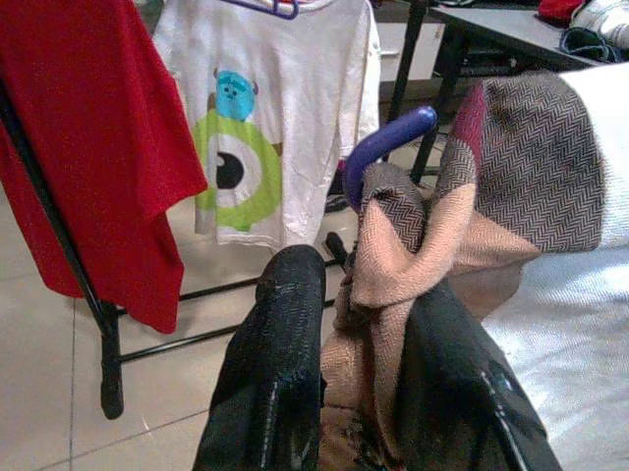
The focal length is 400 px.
### what is distance of point (506, 154) to the camera
[inches] Format: JSON
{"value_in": 3.5}

### what is distance of point (69, 390) to the camera
[inches] Format: JSON
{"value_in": 32.2}

### what is distance of point (485, 297) to the camera
[inches] Format: JSON
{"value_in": 4.1}

### what is distance of point (379, 403) to the camera
[inches] Format: JSON
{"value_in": 2.8}

